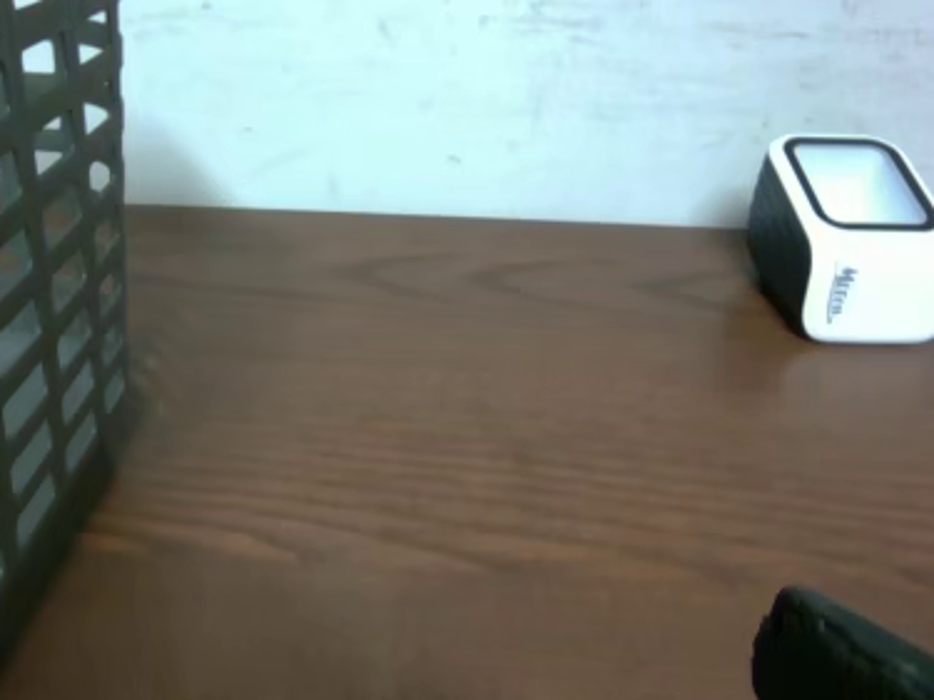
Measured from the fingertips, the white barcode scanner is 442 mm away.
